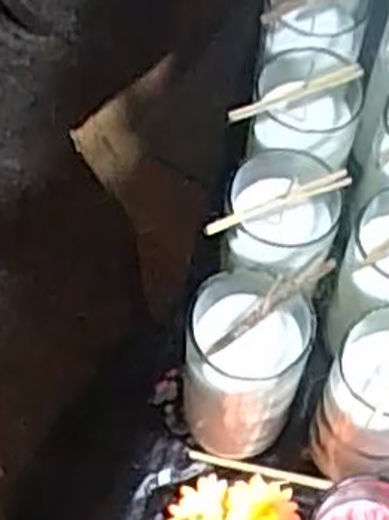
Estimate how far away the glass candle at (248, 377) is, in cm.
55.0
